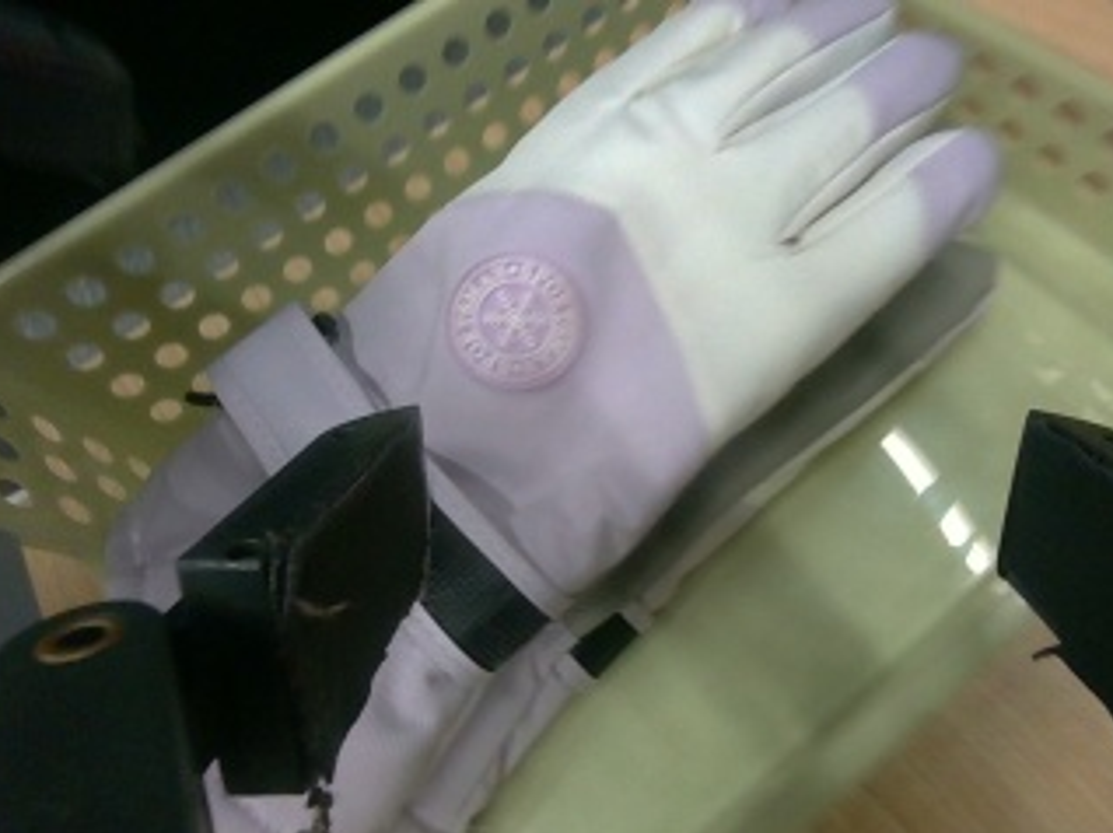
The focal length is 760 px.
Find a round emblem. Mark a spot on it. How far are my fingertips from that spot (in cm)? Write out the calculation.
Where the fingertips would meet: at (699, 463), depth ≈ 11.2 cm
Round emblem: at (512, 320), depth ≈ 16.4 cm
Ahead = object depth − fingertip depth = 16.4 − 11.2 = 5.2 cm
Right of the fingertips ≈ -3.6 cm
Down from the fingertips ≈ -2.8 cm
Straight-line distance = √(ahead² + right² + down²) = √(5.2² + (-3.6)² + (-2.8)²) = 6.9 cm
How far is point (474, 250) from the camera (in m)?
0.171
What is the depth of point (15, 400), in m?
0.196
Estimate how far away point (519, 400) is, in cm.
16.1
